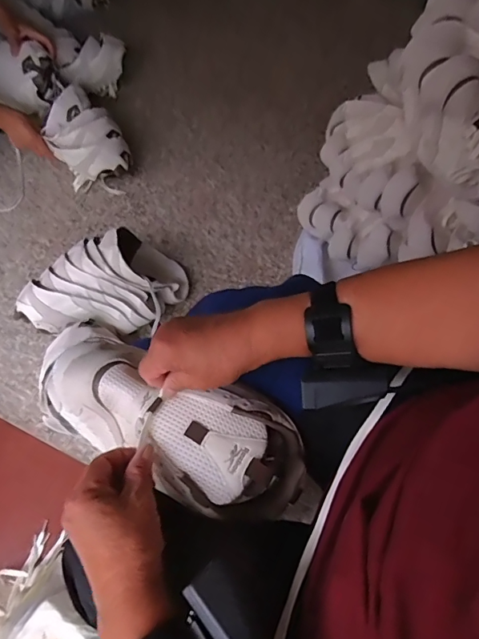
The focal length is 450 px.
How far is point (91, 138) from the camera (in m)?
1.045
